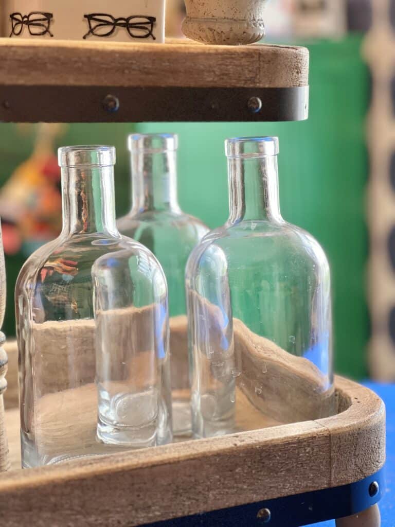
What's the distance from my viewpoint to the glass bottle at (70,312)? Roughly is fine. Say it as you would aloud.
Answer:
Eight hundred fifteen millimetres
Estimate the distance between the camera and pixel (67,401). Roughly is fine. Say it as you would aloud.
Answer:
Eight hundred twenty-one millimetres
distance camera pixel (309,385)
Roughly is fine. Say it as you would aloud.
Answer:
Eight hundred fifty-six millimetres
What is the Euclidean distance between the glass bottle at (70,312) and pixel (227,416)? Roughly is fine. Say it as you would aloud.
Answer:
One hundred forty millimetres
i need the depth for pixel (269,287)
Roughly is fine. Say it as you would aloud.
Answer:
Eight hundred fifty millimetres
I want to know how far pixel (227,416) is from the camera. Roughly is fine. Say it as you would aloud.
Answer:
Eight hundred seventy-five millimetres
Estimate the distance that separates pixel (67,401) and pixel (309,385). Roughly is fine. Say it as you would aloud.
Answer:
One hundred sixty-four millimetres
